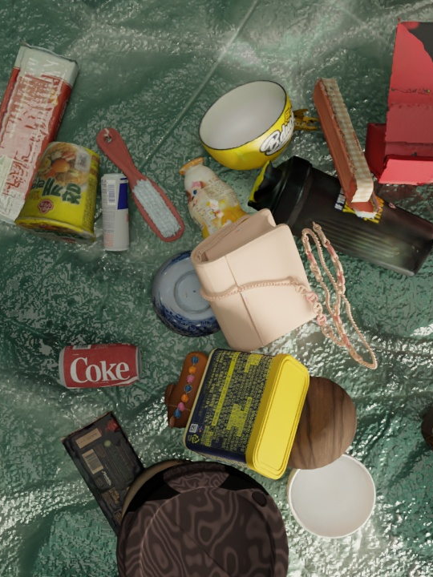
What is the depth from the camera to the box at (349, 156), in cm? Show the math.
Edge pixels: (320, 78), (369, 217)
Actual size across the view ~ 17.3 cm
Apparent size = sqrt((369 - 320)**2 + (217 - 78)**2) = 147 px
Focal length ~ 740 px
Depth = focal length * actual size / apparent size = 740 * 17.3 / 147 = 87.1 cm
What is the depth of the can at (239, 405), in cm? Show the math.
Edge pixels: (284, 354), (249, 468)
Actual size across the view ~ 14.1 cm
Apparent size = sqrt((284 - 249)**2 + (468 - 354)**2) = 119 px
Depth = focal length * actual size / apparent size = 740 * 14.1 / 119 = 87.7 cm
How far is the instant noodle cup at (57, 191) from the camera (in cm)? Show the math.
Edge pixels: (56, 141), (56, 237)
Actual size across the view ~ 11.8 cm
Apparent size = 237 - 141 = 96 px
Depth = focal length * actual size / apparent size = 740 * 11.8 / 96 = 91.0 cm
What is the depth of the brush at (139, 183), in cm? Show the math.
Edge pixels: (100, 130), (177, 238)
Actual size across the view ~ 16.9 cm
Apparent size = sqrt((177 - 100)**2 + (238 - 130)**2) = 133 px
Depth = focal length * actual size / apparent size = 740 * 16.9 / 133 = 94.0 cm
